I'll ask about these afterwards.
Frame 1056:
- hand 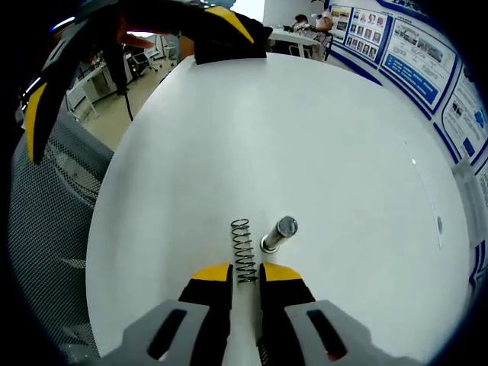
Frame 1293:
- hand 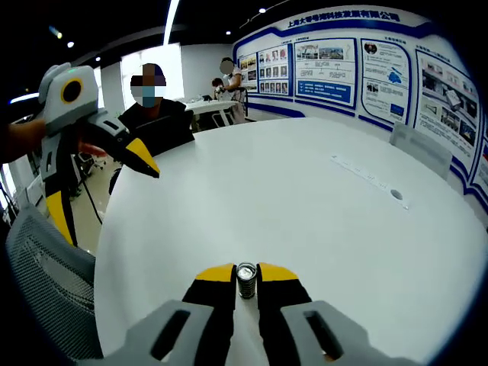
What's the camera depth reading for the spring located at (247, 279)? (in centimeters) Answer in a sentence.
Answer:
That's 10.3 centimetres.
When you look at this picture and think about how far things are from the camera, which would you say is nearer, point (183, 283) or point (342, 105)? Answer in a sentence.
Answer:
It's point (183, 283).
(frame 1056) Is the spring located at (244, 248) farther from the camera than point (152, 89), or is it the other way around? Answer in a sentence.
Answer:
The more distant is point (152, 89).
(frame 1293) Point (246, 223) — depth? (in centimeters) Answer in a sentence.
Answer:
It's about 22.9 centimetres away.
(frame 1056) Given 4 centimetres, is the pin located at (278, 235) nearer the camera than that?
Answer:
Nope
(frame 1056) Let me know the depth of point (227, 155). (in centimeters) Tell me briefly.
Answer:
Maybe 17.8 centimetres.
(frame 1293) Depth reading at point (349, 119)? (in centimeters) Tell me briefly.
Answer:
Around 172.2 centimetres.
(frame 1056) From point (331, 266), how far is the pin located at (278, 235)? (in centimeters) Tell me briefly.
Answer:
Looks like 8.6 centimetres.
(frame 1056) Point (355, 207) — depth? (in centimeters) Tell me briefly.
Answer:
15.1 centimetres, roughly.
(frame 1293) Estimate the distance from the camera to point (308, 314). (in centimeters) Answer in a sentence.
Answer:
That's 4.6 centimetres.
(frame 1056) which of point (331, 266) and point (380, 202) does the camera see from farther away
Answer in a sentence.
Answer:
Point (380, 202) lies farther out.
